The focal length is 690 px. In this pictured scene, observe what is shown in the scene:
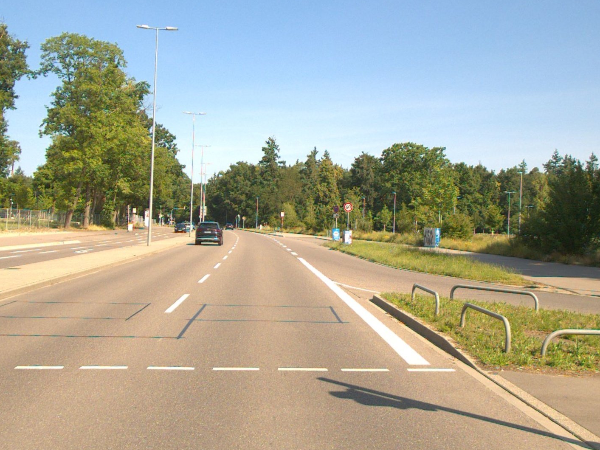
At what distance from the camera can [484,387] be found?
680 cm

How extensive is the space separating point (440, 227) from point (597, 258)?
25082 mm

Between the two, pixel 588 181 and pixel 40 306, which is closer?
pixel 40 306

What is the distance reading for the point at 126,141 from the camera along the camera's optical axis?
76.2m

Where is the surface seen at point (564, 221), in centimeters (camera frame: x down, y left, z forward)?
(-16, -1246, 3271)

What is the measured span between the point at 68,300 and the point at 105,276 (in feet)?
19.9

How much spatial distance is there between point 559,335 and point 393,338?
2350 millimetres

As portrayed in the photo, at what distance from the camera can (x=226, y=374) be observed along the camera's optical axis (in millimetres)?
7110

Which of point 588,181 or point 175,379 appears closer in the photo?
point 175,379

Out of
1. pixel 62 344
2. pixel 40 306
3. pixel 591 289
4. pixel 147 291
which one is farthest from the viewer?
pixel 591 289

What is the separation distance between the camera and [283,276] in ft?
66.0

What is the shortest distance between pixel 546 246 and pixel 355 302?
25405 mm

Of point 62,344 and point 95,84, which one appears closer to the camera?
point 62,344

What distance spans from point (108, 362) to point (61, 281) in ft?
34.5

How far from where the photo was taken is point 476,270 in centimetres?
2404

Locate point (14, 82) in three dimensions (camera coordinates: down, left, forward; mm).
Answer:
(-15505, 32456, 77187)

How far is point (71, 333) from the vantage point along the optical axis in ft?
30.9

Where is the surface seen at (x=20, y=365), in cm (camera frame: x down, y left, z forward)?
(145, 302, 734)

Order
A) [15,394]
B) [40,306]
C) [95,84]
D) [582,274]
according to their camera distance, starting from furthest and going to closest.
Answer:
[95,84]
[582,274]
[40,306]
[15,394]

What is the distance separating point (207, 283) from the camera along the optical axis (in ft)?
56.7

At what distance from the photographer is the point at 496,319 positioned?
1054 centimetres

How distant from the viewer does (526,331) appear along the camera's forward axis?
391 inches

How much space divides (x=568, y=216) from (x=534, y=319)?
78.8 feet
